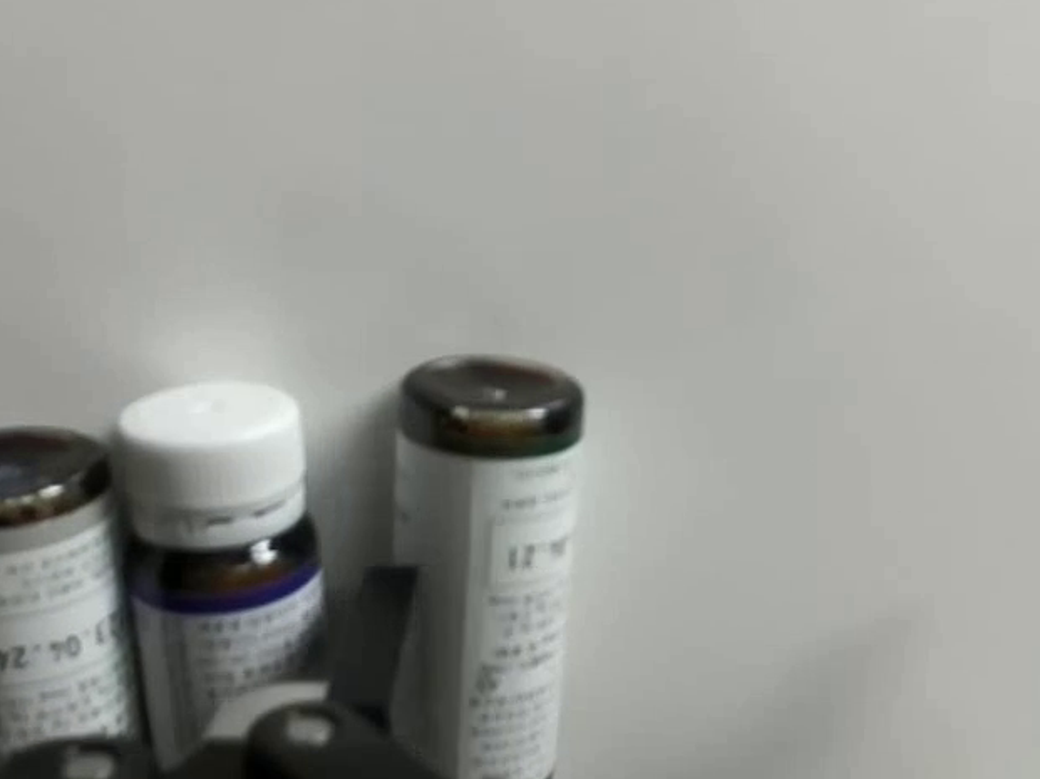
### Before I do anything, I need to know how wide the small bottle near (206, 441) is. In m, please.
It's about 0.023 m across.

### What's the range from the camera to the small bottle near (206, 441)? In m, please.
0.143 m or so.

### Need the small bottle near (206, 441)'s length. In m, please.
Best guess, 0.039 m.

